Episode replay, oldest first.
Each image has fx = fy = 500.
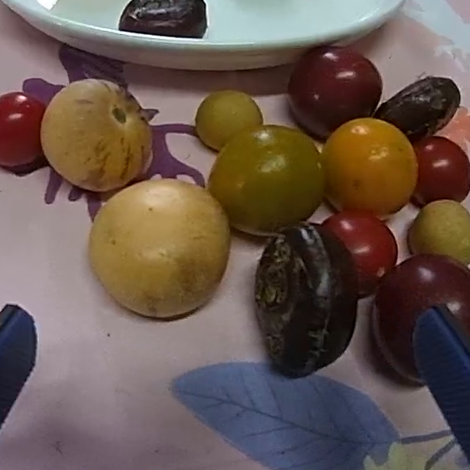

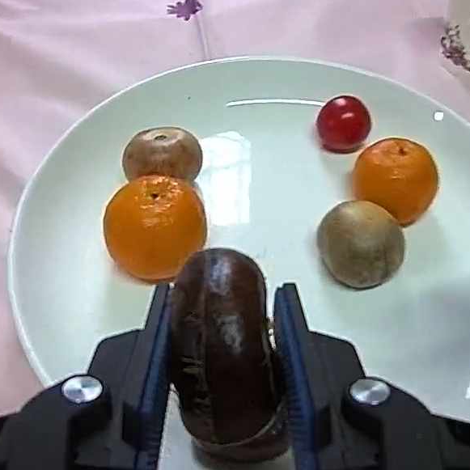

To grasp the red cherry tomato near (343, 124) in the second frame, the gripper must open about 0.032 metres.
